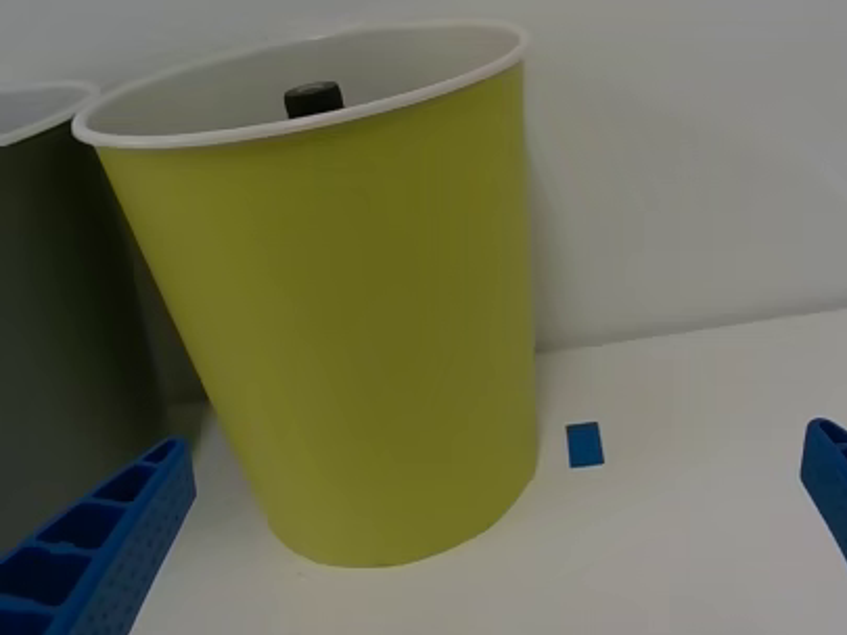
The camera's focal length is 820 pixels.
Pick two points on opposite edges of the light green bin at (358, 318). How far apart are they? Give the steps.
Physical size ≈ 28.3 cm
Opposite edges: (291, 45), (393, 565)
Apparent size = √((393 - 291)² + (565 - 45)²) = 530 px
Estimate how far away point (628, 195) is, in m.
0.514
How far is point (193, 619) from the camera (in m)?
0.382
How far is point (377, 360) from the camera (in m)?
0.346
